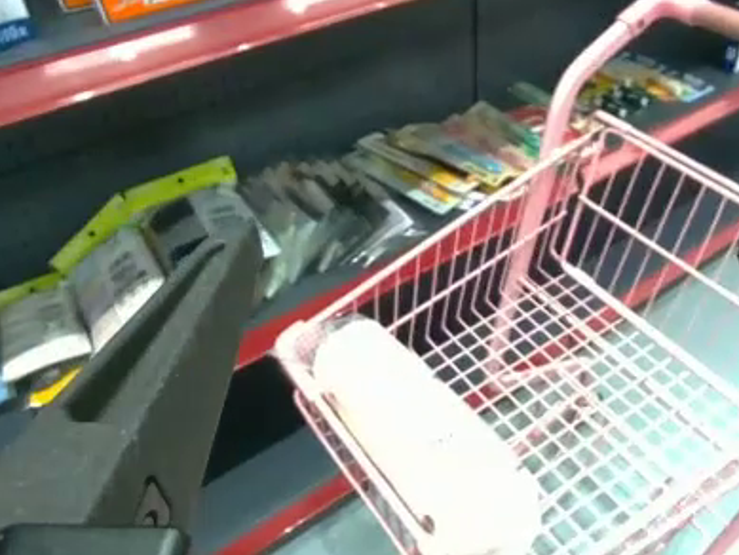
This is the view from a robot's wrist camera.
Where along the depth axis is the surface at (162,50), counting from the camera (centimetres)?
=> 61.3
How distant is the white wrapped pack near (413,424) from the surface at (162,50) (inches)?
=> 16.6
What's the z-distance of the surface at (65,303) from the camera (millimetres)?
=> 926
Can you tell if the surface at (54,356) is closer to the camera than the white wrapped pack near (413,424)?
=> No.
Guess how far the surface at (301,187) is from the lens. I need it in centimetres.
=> 101.0
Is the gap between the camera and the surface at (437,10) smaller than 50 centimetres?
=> No.
